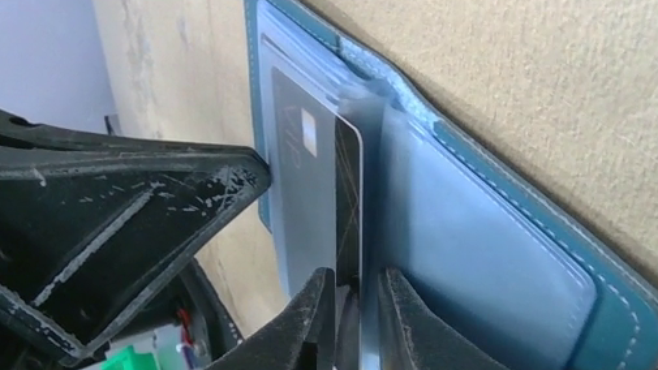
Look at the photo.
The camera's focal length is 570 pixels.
### Please report the distance between the lens and the black card at (x=348, y=203). In inches, please.
5.4 inches

### Hey, is the hand aimed at the black card at (x=348, y=203) to within about 0.4 inches? True or false?
false

